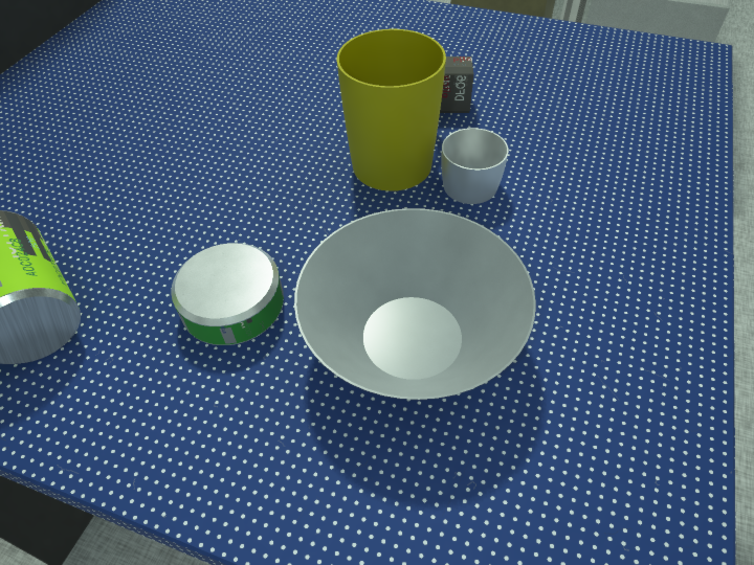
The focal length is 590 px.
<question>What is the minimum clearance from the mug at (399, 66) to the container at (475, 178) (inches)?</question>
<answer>0.4</answer>
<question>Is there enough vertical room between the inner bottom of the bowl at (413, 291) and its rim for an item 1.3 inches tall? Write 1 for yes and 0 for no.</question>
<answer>1</answer>
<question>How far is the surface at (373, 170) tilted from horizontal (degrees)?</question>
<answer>86</answer>
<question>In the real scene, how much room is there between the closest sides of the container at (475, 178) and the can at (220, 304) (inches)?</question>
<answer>7.2</answer>
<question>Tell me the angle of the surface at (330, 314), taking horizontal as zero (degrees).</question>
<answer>52</answer>
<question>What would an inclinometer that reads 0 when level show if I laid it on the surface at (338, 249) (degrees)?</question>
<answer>52</answer>
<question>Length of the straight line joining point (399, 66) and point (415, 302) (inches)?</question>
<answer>9.3</answer>
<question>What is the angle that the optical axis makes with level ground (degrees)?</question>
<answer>51</answer>
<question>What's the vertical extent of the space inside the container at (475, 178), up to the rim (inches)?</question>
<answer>1.6</answer>
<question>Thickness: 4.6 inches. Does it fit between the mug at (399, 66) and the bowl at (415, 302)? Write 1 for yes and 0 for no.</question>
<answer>0</answer>
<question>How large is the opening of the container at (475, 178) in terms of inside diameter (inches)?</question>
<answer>2.3</answer>
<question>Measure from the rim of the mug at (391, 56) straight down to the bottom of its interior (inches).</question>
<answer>4.4</answer>
